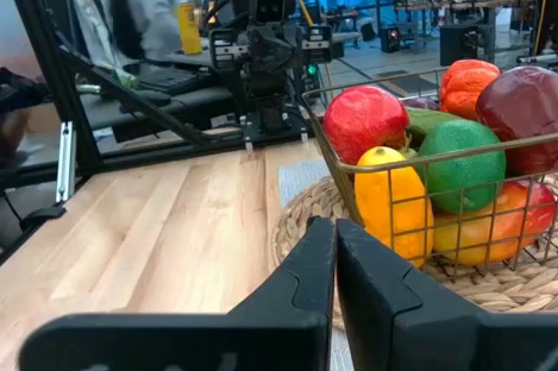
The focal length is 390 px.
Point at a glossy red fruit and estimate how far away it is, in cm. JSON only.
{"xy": [365, 123], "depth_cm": 34.3}
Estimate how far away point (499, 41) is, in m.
4.53
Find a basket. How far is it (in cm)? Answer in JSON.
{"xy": [524, 240], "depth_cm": 31.5}
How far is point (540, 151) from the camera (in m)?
0.29
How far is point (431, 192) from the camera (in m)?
0.29
